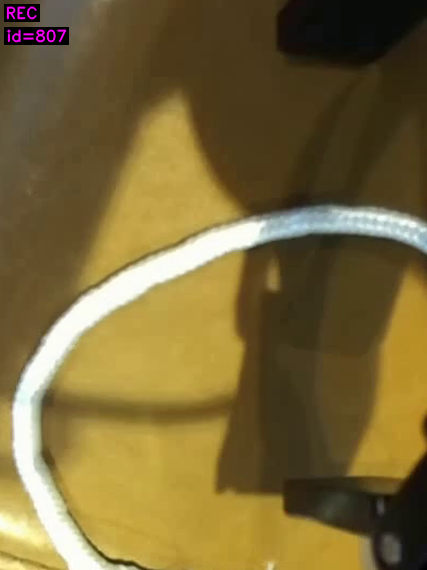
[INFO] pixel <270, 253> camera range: 18.8cm
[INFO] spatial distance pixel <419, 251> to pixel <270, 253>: 3.6cm
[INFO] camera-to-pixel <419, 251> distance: 19.2cm
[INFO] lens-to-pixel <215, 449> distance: 19.1cm
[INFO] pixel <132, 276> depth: 18.1cm
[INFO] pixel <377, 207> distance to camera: 19.0cm
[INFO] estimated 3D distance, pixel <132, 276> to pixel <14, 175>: 3.3cm
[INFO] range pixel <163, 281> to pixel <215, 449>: 4.3cm
